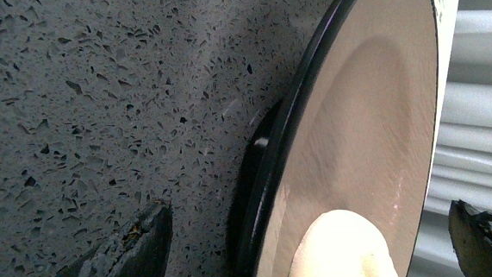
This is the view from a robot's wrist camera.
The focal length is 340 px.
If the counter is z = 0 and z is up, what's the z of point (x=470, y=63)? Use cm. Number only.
4.2

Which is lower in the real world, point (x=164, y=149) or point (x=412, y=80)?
point (x=164, y=149)

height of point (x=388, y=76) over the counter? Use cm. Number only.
3.3

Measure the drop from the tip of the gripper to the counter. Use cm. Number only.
4.3

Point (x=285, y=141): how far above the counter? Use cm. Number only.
5.2

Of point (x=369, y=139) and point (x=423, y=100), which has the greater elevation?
point (x=423, y=100)

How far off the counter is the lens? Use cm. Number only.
8.7

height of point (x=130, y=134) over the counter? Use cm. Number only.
0.0

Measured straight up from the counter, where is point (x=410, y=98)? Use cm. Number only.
4.0

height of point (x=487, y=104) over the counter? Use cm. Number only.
7.4

